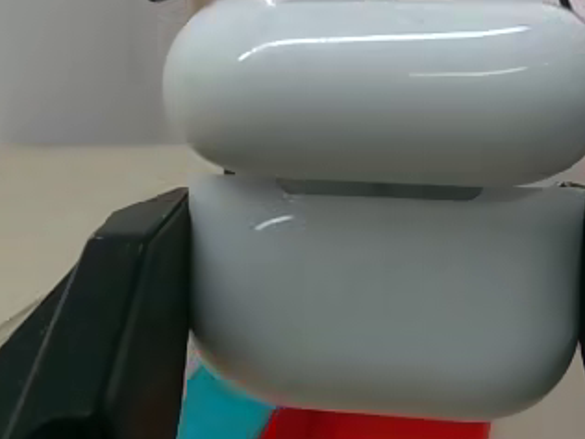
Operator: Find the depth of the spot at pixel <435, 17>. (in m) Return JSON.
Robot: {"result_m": 0.080}
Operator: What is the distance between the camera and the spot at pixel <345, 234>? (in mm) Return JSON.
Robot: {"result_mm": 89}
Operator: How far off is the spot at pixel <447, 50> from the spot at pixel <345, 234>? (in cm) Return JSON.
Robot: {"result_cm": 2.5}
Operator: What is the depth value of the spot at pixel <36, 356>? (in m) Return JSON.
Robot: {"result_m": 0.067}
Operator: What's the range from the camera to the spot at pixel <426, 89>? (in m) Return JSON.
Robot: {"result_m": 0.078}
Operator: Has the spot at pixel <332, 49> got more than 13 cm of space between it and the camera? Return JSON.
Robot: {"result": false}
